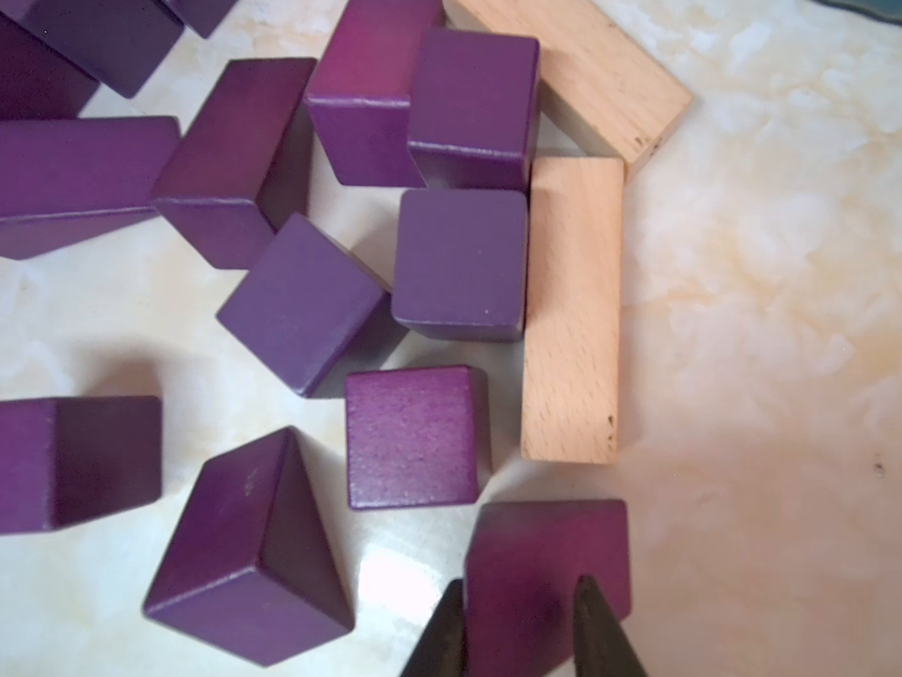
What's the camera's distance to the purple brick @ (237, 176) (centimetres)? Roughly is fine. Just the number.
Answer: 11
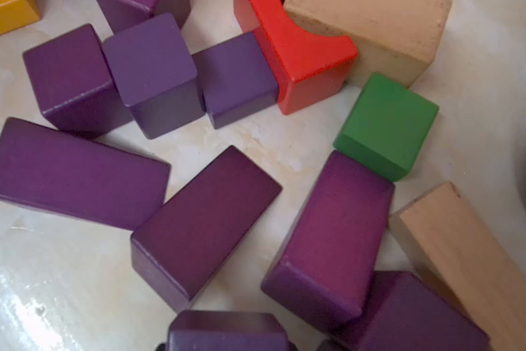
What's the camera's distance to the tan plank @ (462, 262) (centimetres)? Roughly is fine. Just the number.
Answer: 11
